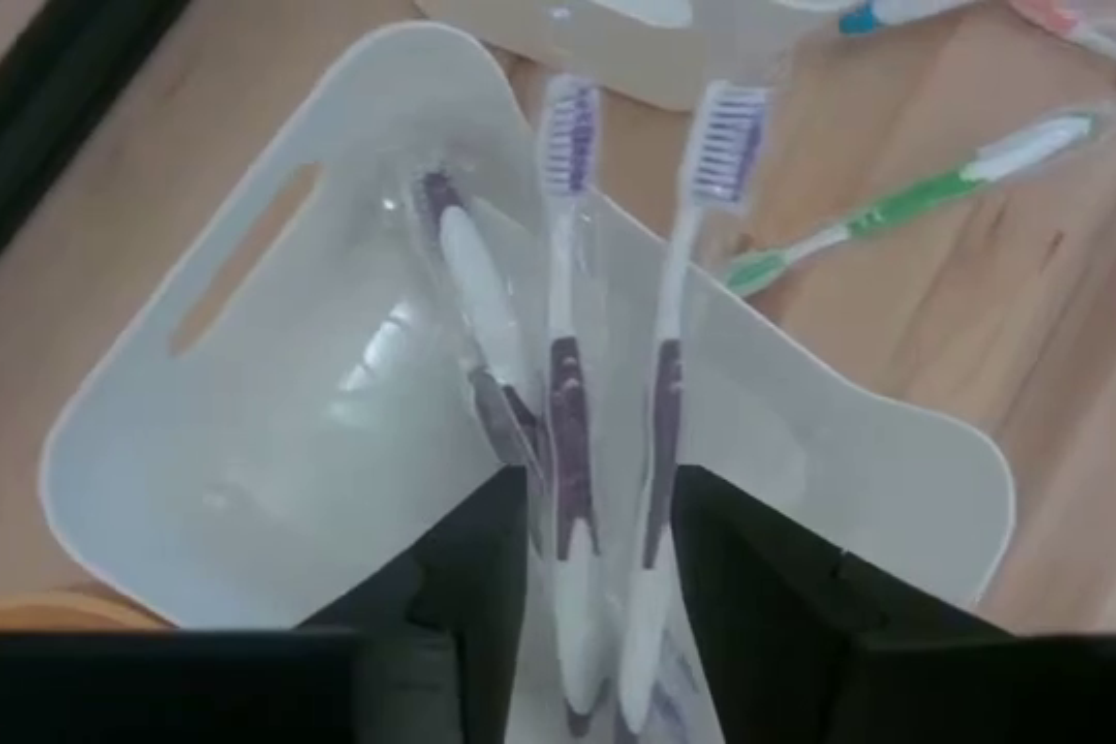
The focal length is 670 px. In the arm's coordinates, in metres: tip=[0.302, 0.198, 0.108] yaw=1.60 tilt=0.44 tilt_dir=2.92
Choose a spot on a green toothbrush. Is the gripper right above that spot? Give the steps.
Green toothbrush: at (1067, 131)
Going straight down, the gripper lands at: (558, 468)
Gap right in the image ≈ 0.210 m
Gap up in the image ≈ 0.127 m
Image right, in the arm's axes = (cos(yaw), sin(yaw)) = (cos(1.60), sin(1.60)) = (-0.029, 1.000)
Image up, in the arm's axes = (-sin(yaw), cos(yaw)) = (-1.000, -0.029)
Move = gap right * image right + gap up * image up = 0.210 * (-0.029, 1.000) + 0.127 * (-1.000, -0.029) = (-0.133, 0.206) m
New position = tip + move = (0.302, 0.198) + (-0.133, 0.206) = (0.169, 0.404) m
Distance to move = sqrt((-0.133)^2 + 0.206^2) = 0.245 m
Lined up (within 0.02 m)? 0.245 >= 0.02, so no
